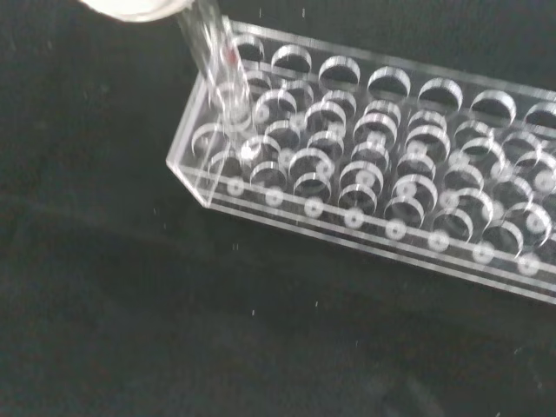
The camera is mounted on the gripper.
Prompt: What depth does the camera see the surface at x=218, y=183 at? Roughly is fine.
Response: approx. 12 inches

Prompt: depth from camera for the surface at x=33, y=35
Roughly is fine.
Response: approx. 14 inches

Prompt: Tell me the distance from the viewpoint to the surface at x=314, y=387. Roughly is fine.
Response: approx. 11 inches

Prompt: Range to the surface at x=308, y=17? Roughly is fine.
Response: approx. 14 inches

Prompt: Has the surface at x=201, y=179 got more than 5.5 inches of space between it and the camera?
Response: yes

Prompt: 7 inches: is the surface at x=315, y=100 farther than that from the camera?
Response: yes

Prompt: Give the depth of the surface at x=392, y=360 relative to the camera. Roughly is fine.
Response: approx. 11 inches

